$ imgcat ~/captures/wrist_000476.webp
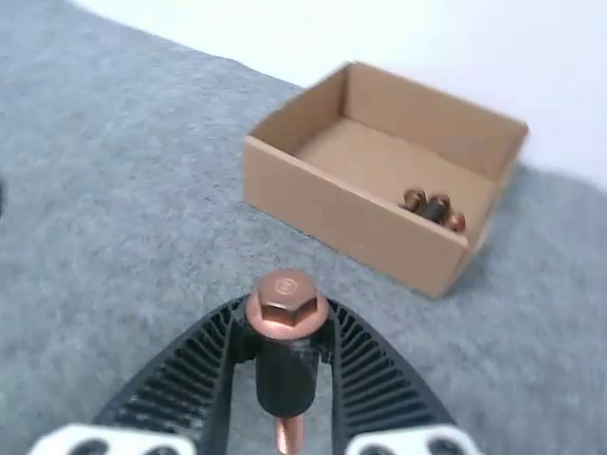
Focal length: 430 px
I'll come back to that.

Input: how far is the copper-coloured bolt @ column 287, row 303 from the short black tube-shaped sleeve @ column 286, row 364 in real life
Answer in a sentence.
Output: It comes to 0.7 inches.
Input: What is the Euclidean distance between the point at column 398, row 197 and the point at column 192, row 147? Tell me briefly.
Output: 8.1 inches or so.
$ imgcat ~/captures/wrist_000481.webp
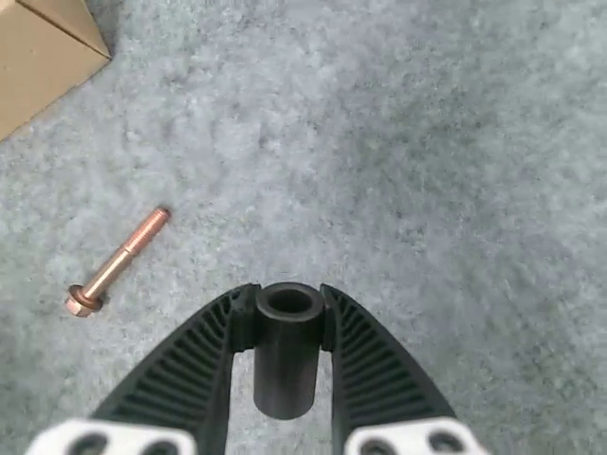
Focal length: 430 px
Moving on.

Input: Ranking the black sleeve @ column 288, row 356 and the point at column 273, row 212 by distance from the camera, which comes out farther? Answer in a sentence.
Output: The point at column 273, row 212 is more distant.
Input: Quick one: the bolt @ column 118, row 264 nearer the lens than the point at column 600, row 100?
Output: no
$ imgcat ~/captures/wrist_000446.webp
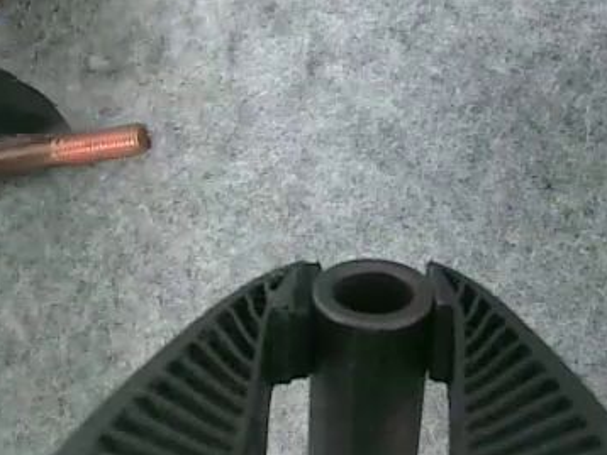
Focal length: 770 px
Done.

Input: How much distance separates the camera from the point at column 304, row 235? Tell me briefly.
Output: Around 9.1 inches.
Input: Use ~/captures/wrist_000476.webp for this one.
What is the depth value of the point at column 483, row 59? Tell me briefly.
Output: Depth: 17.0 inches.
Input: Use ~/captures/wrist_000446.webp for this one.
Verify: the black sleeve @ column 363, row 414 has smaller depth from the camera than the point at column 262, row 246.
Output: yes
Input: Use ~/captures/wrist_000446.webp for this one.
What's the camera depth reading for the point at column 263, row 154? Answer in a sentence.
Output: I'd estimate 9.5 inches.
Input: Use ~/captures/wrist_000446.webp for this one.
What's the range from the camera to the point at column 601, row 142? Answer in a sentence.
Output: The point at column 601, row 142 sits about 7.9 inches away.
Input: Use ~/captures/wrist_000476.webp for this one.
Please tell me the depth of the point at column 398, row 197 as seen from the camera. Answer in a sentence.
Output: It's roughly 16.0 inches from the lens.
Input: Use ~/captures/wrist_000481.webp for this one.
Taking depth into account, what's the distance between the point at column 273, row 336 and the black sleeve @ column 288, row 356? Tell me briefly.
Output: Around 0.3 inches.
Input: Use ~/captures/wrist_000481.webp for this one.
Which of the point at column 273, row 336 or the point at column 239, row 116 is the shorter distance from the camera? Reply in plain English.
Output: The point at column 273, row 336, by the look of it.
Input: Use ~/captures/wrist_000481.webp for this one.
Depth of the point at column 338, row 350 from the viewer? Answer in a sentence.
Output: It's about 4.1 inches away.
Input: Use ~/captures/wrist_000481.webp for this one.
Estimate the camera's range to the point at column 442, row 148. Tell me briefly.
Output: Roughly 8.2 inches from the viewpoint.
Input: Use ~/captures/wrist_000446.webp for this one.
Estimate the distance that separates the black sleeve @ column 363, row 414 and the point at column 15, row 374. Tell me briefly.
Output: Somewhere around 6.7 inches.
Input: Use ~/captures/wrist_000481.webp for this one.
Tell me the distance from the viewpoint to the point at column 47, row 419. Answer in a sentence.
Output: It's about 9.8 inches away.
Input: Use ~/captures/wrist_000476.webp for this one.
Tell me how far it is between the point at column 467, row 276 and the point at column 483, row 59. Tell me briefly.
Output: Close to 9.0 inches.
